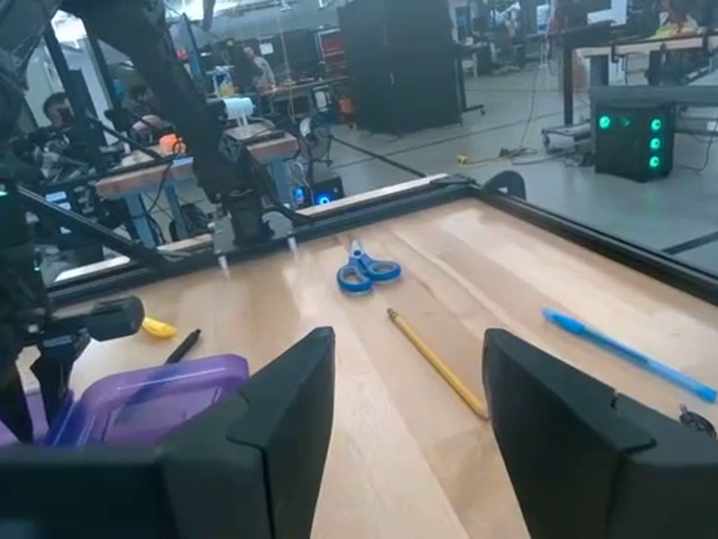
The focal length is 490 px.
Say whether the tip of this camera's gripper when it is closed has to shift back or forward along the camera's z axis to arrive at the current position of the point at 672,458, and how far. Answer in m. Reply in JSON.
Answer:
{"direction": "back", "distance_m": 0.054}

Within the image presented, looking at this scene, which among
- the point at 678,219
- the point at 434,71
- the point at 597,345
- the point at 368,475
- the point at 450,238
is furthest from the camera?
the point at 434,71

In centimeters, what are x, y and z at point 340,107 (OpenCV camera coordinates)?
(-15.7, -139.5, 418.9)

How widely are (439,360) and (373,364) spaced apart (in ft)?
0.191

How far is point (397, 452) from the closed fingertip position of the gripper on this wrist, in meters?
0.236

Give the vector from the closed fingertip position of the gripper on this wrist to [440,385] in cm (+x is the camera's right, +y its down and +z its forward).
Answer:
(5.1, 7.2, 27.0)

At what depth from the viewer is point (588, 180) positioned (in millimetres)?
2934

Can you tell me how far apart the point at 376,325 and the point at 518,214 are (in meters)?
0.297

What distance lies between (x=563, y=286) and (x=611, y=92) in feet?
9.116

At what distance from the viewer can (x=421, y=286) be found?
1.724ft

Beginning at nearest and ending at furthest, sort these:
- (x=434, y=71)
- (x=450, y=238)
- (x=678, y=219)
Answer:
1. (x=450, y=238)
2. (x=678, y=219)
3. (x=434, y=71)

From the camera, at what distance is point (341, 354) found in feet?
1.452

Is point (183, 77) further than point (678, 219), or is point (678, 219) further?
point (678, 219)

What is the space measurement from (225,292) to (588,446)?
0.582m

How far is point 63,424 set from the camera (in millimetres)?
365

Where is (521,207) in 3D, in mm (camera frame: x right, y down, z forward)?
(219, -83, 651)

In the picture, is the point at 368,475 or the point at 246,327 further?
the point at 246,327

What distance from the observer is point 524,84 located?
4.173 m

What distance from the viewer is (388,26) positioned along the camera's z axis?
12.517 ft

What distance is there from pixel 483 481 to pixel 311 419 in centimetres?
24.4

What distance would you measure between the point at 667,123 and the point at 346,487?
286.7 centimetres

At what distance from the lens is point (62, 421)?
1.202 ft

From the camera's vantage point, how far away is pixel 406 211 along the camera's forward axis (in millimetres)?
757

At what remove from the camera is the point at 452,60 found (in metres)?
3.959

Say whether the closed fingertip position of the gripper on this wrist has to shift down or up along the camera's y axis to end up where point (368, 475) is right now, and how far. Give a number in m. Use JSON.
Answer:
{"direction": "down", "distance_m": 0.112}

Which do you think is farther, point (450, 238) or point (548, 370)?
point (450, 238)

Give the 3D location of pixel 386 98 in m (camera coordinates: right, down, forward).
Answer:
(0.231, -1.405, 3.992)
